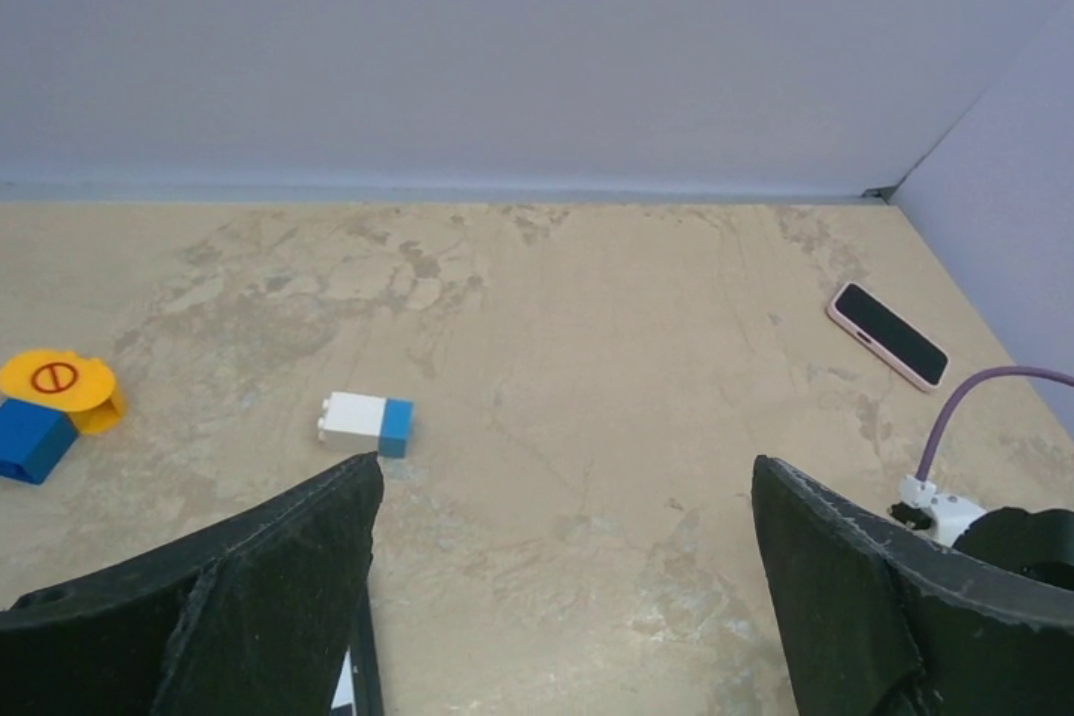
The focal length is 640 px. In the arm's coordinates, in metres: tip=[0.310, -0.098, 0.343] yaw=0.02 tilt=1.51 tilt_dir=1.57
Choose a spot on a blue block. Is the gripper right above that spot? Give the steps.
Blue block: pixel (21, 440)
Spot straight below the gripper: (430, 714)
Error right in the picture ≈ -0.266 m
Error up in the picture ≈ 0.126 m
Picture right, in the arm's axes = (cos(yaw), sin(yaw)) = (cos(0.02), sin(0.02)) = (1.000, 0.020)
Picture up, in the arm's axes = (-sin(yaw), cos(yaw)) = (-0.020, 1.000)
Move = error right × picture right + error up × picture up = -0.266 × (1.000, 0.020) + 0.126 × (-0.020, 1.000) = (-0.269, 0.121) m
Target = tip + move = (0.310, -0.098) + (-0.269, 0.121) = (0.041, 0.023) m
Distance to move = √((-0.269)² + 0.121²) = 0.295 m
Lined up (within 0.02 m)? 0.295 ≥ 0.02, so no
